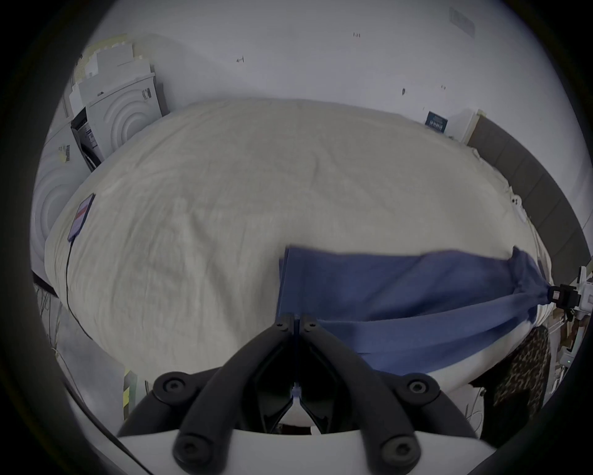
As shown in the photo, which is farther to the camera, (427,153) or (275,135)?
(427,153)

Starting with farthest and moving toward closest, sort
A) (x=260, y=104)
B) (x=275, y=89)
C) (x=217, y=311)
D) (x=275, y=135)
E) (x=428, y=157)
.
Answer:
(x=275, y=89) → (x=260, y=104) → (x=428, y=157) → (x=275, y=135) → (x=217, y=311)

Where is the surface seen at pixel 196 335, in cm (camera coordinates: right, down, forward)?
(-10.4, 10.1, 14.4)

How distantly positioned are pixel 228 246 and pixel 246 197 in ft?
0.287

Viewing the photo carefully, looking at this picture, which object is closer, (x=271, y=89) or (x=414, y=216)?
(x=414, y=216)

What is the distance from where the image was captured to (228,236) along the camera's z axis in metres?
0.215

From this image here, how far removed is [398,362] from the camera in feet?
0.422

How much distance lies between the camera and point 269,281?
0.186 m

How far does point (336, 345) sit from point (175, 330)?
174 mm

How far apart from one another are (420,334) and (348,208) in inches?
7.69

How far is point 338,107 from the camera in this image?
671 mm

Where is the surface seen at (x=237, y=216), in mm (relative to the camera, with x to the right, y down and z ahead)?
(-83, -29, 234)

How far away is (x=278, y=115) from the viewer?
1.640ft

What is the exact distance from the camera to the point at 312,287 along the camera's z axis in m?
0.178

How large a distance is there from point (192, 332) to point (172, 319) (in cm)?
3.0

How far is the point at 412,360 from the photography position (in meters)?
0.127

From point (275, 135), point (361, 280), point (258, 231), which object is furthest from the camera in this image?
point (275, 135)

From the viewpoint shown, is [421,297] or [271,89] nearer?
[421,297]

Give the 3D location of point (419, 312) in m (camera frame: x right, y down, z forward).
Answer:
(0.148, 0.089, 0.165)

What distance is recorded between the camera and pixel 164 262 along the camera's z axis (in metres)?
0.186

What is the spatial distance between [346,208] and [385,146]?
0.316 m

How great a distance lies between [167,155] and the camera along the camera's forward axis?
339 millimetres

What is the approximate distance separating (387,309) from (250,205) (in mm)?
225
